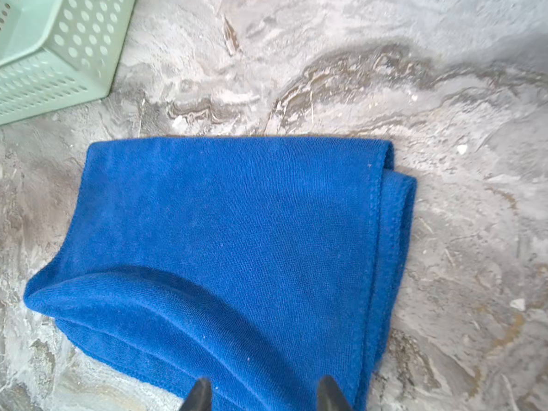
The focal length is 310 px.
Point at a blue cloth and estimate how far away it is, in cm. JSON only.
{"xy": [224, 270], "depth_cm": 22.2}
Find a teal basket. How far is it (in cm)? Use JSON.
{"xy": [42, 1], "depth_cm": 52.7}
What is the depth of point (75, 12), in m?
0.320
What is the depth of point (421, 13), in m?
0.226
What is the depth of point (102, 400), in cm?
24.5
